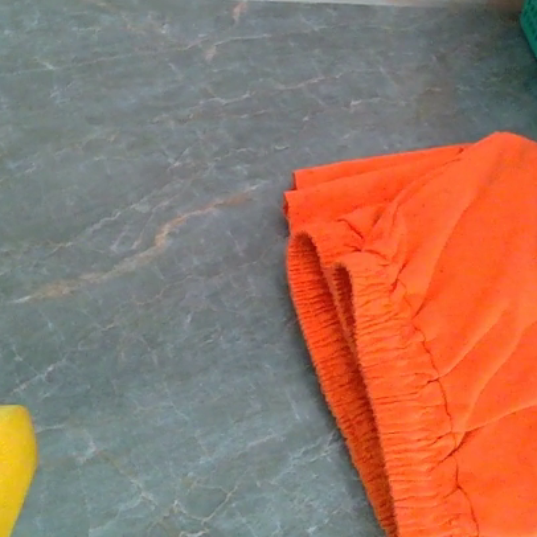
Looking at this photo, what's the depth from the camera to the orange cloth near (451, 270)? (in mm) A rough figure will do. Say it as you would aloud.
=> three hundred twenty-seven millimetres
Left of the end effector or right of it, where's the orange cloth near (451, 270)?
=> right
